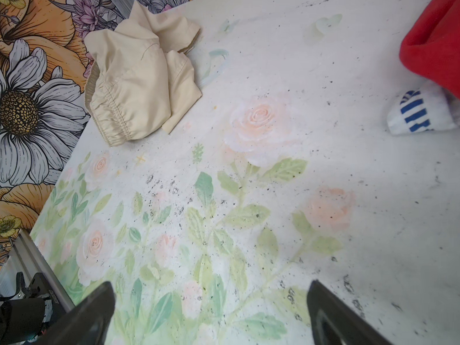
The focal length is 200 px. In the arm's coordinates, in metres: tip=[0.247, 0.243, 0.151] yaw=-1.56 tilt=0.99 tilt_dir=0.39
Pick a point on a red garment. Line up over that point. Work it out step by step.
Red garment: at (431, 48)
Where the gripper would land: (275, 280)
Error right in the image ≈ 0.152 m
Error up in the image ≈ 0.148 m
Image right, in the arm's axes = (cos(yaw), sin(yaw)) = (cos(-1.56), sin(-1.56)) = (0.011, -1.000)
Image up, in the arm's axes = (-sin(yaw), cos(yaw)) = (1.000, 0.011)
Move = error right · image right + error up · image up = 0.152 · (0.011, -1.000) + 0.148 · (1.000, 0.011) = (0.150, -0.150) m
Goal = tip + move = (0.247, 0.243) + (0.150, -0.150) = (0.397, 0.093) m
Length of the move = √(0.150² + (-0.150)²) = 0.212 m
Lined up to begin with (within 0.02 m)? 0.212 ≥ 0.02, so no
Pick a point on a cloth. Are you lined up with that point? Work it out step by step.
Cloth: at (142, 92)
Where the gripper would land: (275, 280)
Error right in the image ≈ -0.176 m
Error up in the image ≈ 0.282 m
Image right, in the arm's axes = (cos(yaw), sin(yaw)) = (cos(-1.56), sin(-1.56)) = (0.011, -1.000)
Image up, in the arm's axes = (-sin(yaw), cos(yaw)) = (1.000, 0.011)
Move = error right · image right + error up · image up = -0.176 · (0.011, -1.000) + 0.282 · (1.000, 0.011) = (0.280, 0.179) m
Goal = tip + move = (0.247, 0.243) + (0.280, 0.179) = (0.527, 0.422) m
Length of the move = √(0.280² + 0.179²) = 0.332 m
Lined up (within 0.02 m)? 0.332 ≥ 0.02, so no
